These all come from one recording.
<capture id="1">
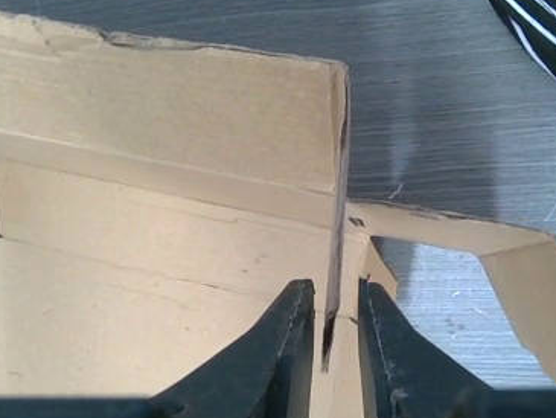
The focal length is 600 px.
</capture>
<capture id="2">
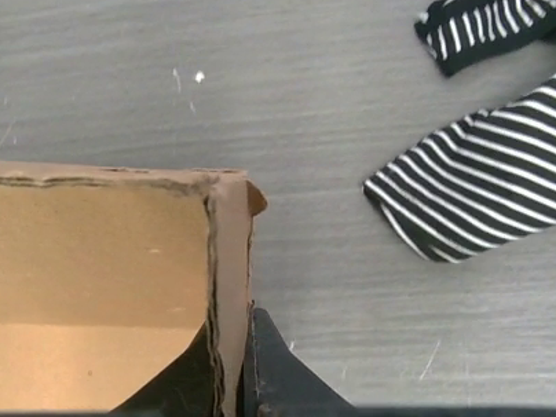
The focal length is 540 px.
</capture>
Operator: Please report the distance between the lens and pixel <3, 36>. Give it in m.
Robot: About 0.436 metres from the camera.
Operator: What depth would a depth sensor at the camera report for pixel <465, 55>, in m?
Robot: Pixel <465, 55> sits about 0.375 metres away.
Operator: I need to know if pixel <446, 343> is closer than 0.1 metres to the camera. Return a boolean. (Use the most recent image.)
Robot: False
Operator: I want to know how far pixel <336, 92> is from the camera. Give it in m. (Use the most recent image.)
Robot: Estimated at 0.396 metres.
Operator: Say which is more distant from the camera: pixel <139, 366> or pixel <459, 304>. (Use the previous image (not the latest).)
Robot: That's pixel <139, 366>.
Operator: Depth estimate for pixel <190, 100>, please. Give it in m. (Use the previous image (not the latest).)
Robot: I'd say 0.173 metres.
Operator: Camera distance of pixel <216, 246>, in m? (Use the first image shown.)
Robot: It's roughly 0.391 metres from the lens.
